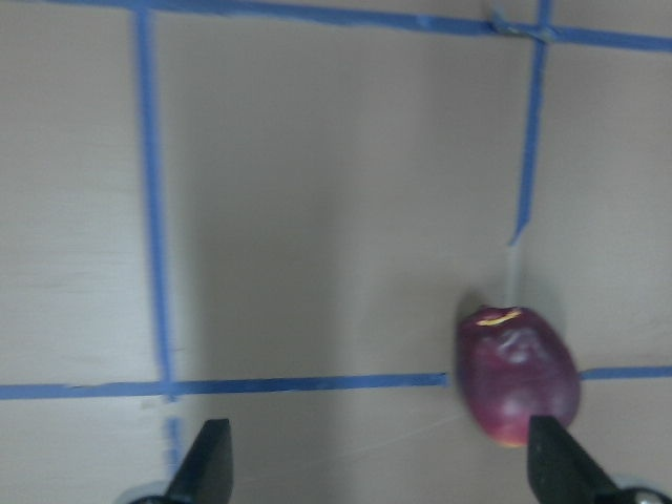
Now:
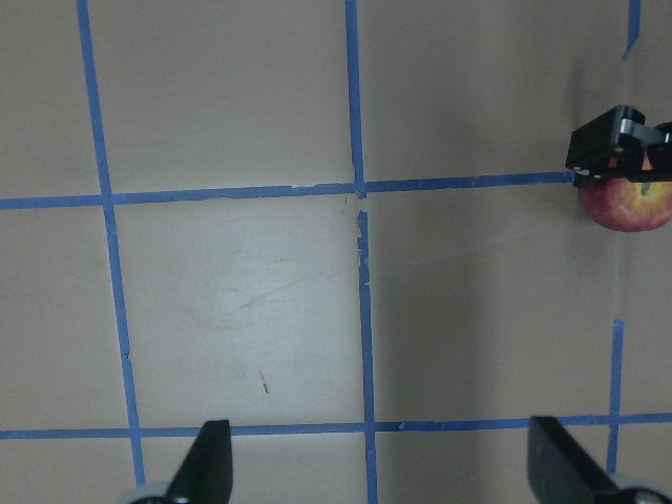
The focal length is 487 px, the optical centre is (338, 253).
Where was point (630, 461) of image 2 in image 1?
out of view
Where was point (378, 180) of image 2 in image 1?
[192, 379]
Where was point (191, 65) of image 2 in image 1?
out of view
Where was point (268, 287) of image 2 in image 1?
out of view
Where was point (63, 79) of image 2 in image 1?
out of view
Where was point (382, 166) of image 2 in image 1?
[199, 362]
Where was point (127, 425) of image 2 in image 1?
out of view
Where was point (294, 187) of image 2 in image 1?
[72, 386]
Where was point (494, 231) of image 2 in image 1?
[345, 442]
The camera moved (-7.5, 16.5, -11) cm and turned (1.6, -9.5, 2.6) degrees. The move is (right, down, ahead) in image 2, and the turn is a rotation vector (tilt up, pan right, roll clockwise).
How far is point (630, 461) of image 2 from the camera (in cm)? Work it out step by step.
Same point in image 1: out of view, so can't triangulate
Depth ≈ 48.5 cm
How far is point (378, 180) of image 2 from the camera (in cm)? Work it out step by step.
Same point in image 1: (192, 379)
Lens distortion: small
Without the rotation = (192, 379) rotated by (-1.6, 9.5, -2.6) degrees = (282, 394)
Parallax in y = 394 − 180 = 214 px
Pixels from centre = 394 − 253 = 141 px
Depth = (focal length × move down − pixels from centre × move ahead) ÷ parallax = (487 × 16.5 − 141 × (-11)) ÷ 214 = (8035.5 − (-1551)) ÷ 214 = 9586.5 ÷ 214 = 44.8 cm
